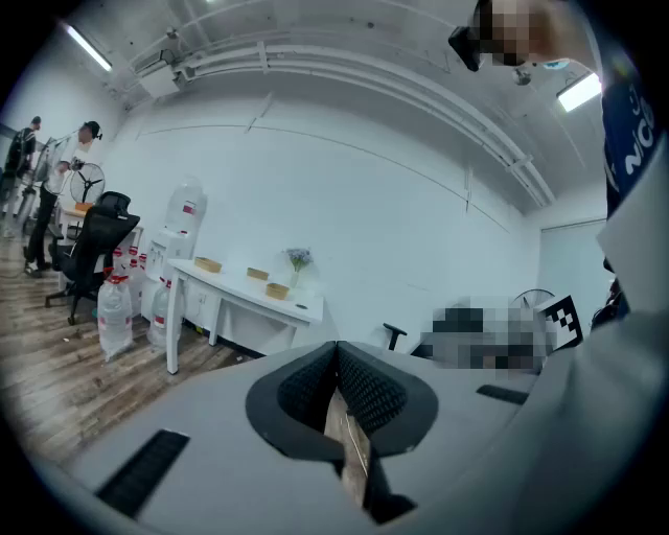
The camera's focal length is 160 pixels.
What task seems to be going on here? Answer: The gripper seems to be handling a thin, brownish object held between its jaws, though the exact task isn't clear.
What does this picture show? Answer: A fisheye view past dark gripper jaws over a pale surface, in a white-walled room with a white table, large water bottles, a black office chair and a few people.
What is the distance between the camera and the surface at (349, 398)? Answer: 82mm.
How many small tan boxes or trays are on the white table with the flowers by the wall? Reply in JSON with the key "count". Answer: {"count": 3}
